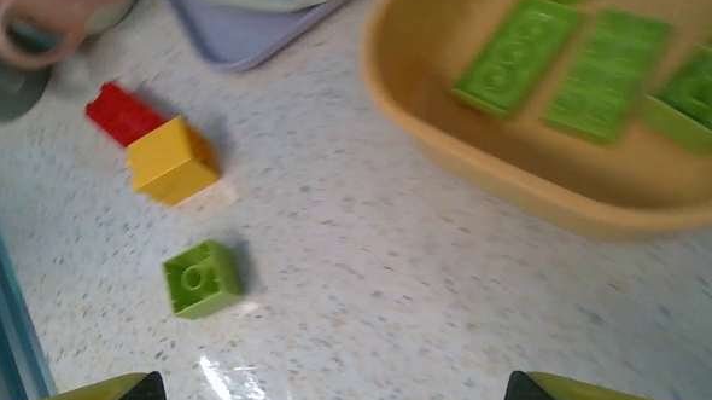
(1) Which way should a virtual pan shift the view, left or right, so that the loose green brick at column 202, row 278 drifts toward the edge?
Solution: right
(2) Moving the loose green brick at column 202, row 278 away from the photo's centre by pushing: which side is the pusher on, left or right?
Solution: right
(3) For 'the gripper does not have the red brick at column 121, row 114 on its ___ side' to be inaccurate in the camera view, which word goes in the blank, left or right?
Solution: left
